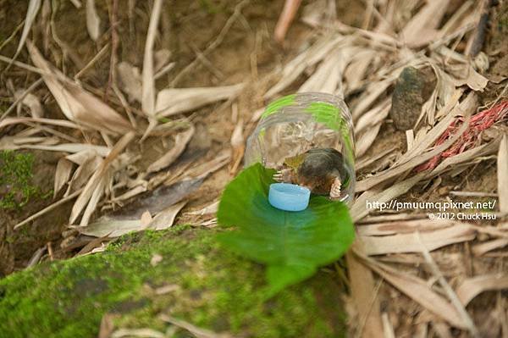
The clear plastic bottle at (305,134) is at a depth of 75.0 cm.
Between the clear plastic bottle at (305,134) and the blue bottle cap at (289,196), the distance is 17.2 cm.
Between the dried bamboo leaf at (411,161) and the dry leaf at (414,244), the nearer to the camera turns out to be the dry leaf.
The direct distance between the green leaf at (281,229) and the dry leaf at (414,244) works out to 8.9 cm.
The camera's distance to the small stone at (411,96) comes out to 71.9 cm.
